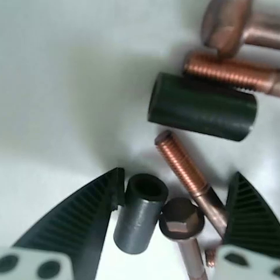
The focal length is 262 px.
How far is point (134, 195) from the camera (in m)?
0.121
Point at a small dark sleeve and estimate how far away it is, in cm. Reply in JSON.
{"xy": [141, 213], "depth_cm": 12.2}
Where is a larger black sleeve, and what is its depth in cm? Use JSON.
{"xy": [203, 107], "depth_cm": 9.9}
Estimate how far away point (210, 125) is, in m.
0.102
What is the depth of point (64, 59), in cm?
10.9
